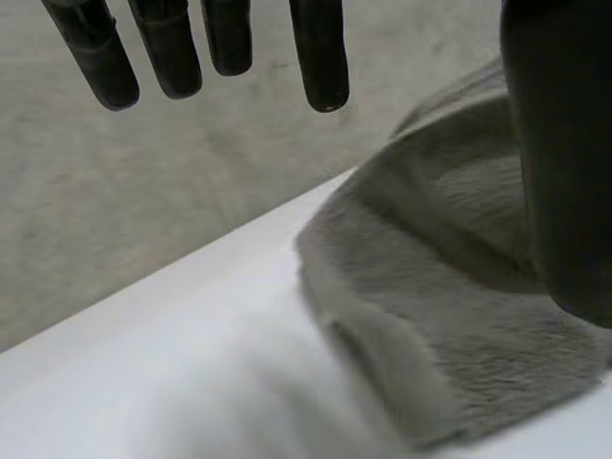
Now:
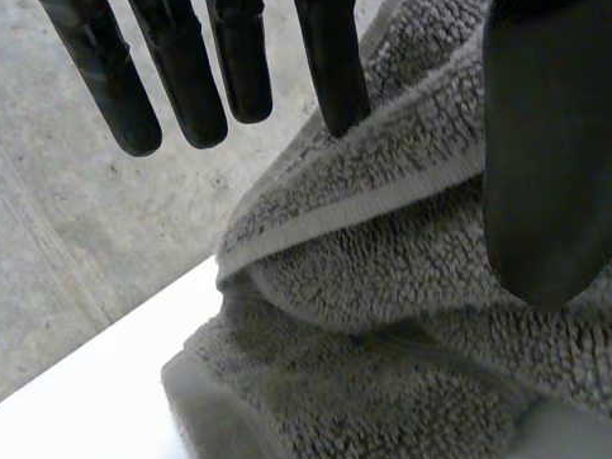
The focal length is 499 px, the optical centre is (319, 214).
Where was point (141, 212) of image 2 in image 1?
[274, 132]
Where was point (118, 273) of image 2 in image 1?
[248, 184]
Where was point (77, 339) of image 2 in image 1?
[211, 234]
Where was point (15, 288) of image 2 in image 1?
[167, 184]
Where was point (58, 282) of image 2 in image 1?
[201, 184]
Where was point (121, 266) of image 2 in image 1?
[251, 178]
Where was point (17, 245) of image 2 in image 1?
[171, 148]
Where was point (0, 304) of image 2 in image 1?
[155, 196]
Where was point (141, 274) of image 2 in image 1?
[267, 188]
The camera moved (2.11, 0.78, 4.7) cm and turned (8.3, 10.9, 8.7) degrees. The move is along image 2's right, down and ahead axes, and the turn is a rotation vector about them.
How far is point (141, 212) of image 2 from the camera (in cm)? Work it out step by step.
In image 1: (274, 132)
Lens distortion: small
With the camera's turn undone = (274, 132) rotated by (-8.3, -10.9, -8.7) degrees = (170, 219)
Disparity in x = 170 − 141 = 29 px
Pixels from centre = 170 − 319 = -149 px
Depth = (focal length × move right − pixels from centre × move ahead) / disparity = (499 × 2.11 − (-149) × 4.7) / 29 = (1052.89 − (-700.3)) / 29 = 1753.19 / 29 = 60.5 cm
